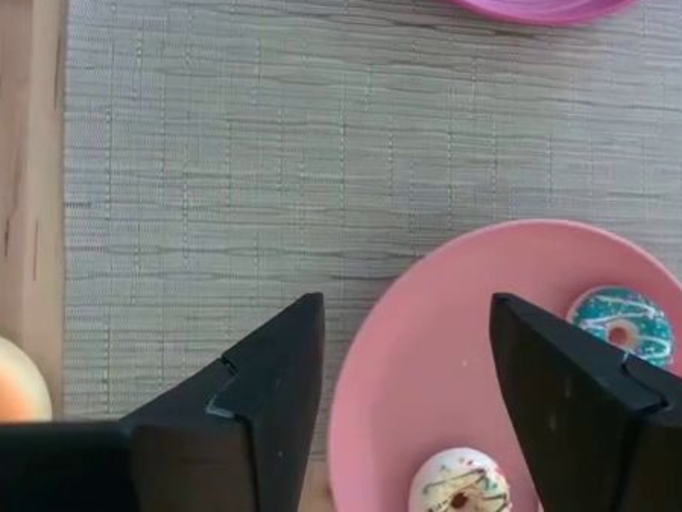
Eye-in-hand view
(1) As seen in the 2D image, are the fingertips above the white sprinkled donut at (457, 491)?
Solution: Yes.
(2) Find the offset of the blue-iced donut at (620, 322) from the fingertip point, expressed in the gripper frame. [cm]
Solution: 10.9cm right / 6.5cm down / 11.1cm forward.
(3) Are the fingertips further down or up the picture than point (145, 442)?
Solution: Up.
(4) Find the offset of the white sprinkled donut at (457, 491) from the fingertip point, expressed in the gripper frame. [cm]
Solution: 2.8cm right / 12.6cm down / 6.9cm forward.
